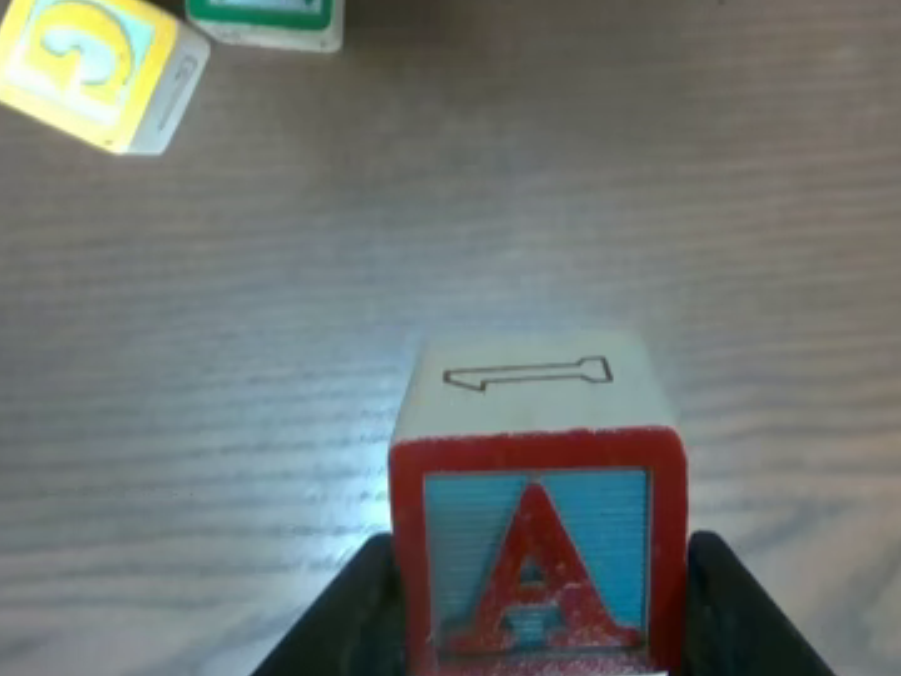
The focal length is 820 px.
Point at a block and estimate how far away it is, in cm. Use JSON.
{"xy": [534, 459], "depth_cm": 7.9}
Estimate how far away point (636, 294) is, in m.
0.219
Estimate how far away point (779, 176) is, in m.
0.219
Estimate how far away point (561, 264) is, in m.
0.214
